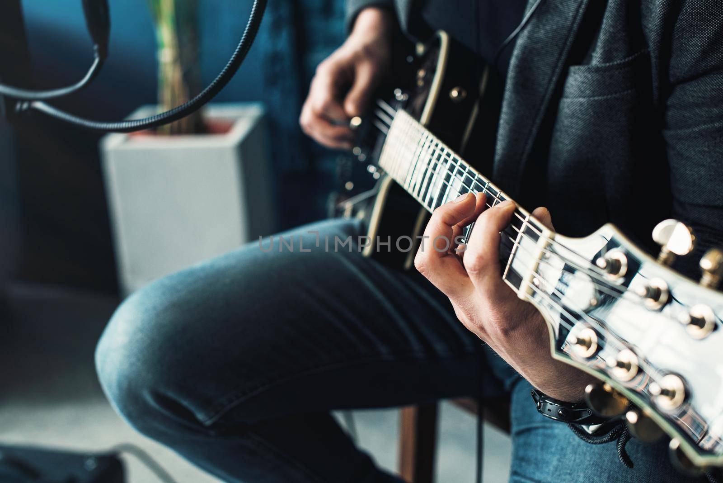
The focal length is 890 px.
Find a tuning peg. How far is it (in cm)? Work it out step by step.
Pixel: (605, 400)
Opposite edges: (585, 390), (625, 410)
Size in pixels = √((625 − 585)² + (410 − 390)²) = 45 px
Actual size ≈ 2.4 cm
Depth = focal length × actual size / size in pixels = 890 × 2.4 / 45 = 47.5 cm
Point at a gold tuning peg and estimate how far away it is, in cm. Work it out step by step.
Pixel: (673, 240)
Opposite edges: (668, 264), (677, 220)
Size in pixels = √((677 − 668)² + (264 − 220)²) = 45 px
Actual size ≈ 2.4 cm
Depth = focal length × actual size / size in pixels = 890 × 2.4 / 45 = 47.5 cm
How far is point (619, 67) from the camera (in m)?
0.605
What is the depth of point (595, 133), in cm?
63.1
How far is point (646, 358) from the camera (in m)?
0.481
